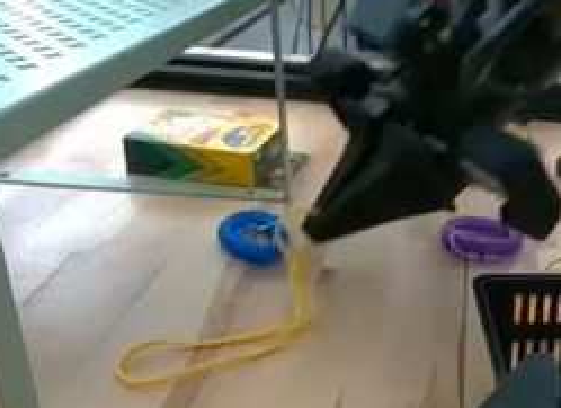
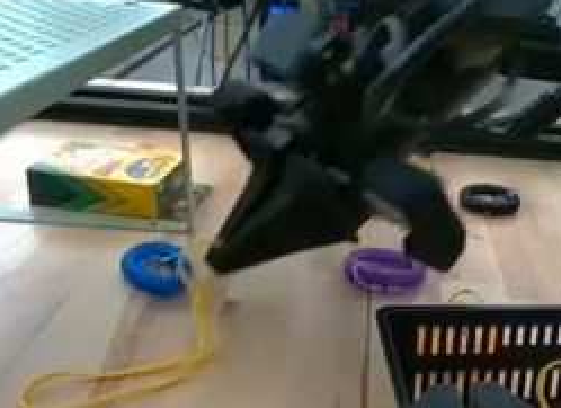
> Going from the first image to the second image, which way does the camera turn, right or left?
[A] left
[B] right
[B] right
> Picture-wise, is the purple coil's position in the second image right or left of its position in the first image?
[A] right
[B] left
[B] left
